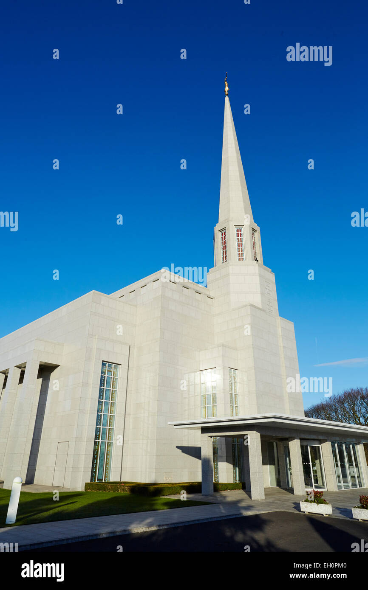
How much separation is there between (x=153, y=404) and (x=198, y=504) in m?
11.8

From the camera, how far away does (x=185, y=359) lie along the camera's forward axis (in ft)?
111

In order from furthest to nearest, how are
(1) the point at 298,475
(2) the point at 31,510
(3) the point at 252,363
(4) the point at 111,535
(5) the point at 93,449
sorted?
1. (3) the point at 252,363
2. (5) the point at 93,449
3. (1) the point at 298,475
4. (2) the point at 31,510
5. (4) the point at 111,535

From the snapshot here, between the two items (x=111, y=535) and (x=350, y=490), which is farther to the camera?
(x=350, y=490)

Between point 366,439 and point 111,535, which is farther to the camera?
point 366,439

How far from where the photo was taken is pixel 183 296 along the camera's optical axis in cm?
3669

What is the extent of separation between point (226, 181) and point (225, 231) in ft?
24.9

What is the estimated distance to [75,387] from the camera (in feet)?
98.4

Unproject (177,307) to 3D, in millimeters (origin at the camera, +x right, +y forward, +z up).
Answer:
(-631, 35312, -1200)

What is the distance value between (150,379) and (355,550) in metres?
22.4

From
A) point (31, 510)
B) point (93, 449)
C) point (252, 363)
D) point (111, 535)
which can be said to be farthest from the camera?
point (252, 363)

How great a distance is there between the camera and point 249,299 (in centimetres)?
3934

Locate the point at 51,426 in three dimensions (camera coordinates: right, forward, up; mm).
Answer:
(-11222, 31172, -11151)

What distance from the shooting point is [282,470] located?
103ft

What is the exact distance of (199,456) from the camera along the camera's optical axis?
104 ft

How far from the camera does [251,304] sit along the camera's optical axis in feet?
120

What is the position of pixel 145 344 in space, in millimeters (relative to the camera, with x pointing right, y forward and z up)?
(-3506, 33625, -4513)

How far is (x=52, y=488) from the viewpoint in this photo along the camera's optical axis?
27094mm

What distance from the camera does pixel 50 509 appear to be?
1633cm

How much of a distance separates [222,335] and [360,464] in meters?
16.6

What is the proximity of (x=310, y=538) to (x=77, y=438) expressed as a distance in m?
20.3

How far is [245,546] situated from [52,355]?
25787 mm

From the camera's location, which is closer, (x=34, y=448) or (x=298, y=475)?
(x=298, y=475)
